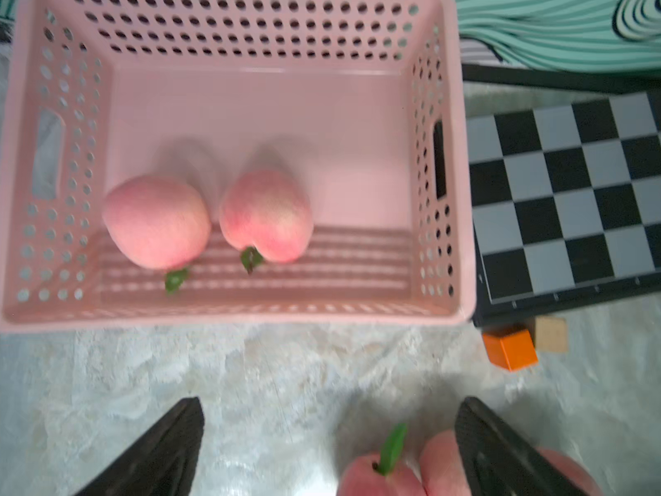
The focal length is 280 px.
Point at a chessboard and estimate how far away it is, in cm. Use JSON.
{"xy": [600, 180], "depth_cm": 26.1}
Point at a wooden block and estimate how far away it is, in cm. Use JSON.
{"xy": [550, 329], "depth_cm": 25.5}
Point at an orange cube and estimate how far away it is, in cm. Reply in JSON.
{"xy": [509, 348], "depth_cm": 25.5}
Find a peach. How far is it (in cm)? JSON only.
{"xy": [156, 219], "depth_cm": 21.1}
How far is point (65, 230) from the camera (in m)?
0.233
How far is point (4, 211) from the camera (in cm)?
19.3
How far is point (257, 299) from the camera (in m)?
0.275
